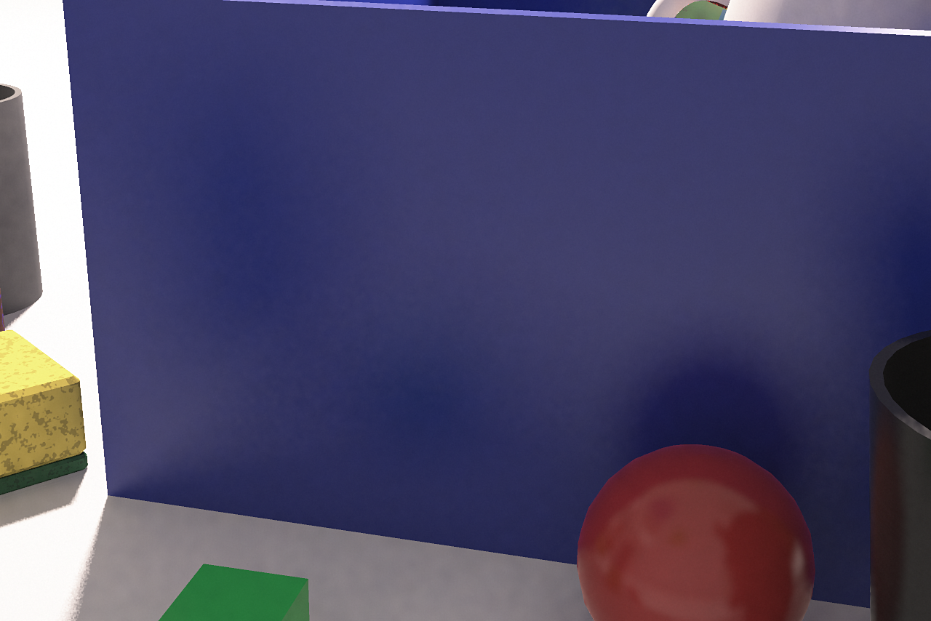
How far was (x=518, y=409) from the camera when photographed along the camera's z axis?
38.9 centimetres

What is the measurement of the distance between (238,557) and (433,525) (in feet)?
0.205

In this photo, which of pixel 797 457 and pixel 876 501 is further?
pixel 797 457

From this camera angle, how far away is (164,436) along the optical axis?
0.425 m

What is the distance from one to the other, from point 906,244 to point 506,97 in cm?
11.7

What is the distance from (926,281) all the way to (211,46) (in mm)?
214

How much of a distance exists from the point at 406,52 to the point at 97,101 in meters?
0.101

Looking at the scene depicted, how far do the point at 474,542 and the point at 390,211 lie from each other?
11.2 cm

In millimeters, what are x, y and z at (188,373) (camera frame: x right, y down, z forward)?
(-91, 21, 415)

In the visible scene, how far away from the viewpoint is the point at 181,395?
41.8 centimetres

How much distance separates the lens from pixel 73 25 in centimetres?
38.3

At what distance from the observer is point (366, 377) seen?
1.308 feet

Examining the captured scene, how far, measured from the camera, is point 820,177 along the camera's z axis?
0.344 metres

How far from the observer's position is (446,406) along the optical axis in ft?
1.297

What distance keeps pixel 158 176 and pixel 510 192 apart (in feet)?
0.365

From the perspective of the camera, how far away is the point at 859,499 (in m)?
0.372

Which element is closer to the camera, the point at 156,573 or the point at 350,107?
the point at 350,107

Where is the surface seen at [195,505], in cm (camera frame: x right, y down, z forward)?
(-9.2, 6.6, 43.2)

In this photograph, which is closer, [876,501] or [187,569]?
[876,501]

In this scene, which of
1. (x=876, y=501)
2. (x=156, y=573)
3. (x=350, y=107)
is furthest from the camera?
(x=156, y=573)

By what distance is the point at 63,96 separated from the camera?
1094mm

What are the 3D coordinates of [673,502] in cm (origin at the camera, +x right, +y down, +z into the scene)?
(5.3, 4.9, 32.3)

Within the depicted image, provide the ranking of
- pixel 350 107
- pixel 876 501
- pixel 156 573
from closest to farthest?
pixel 876 501 → pixel 350 107 → pixel 156 573
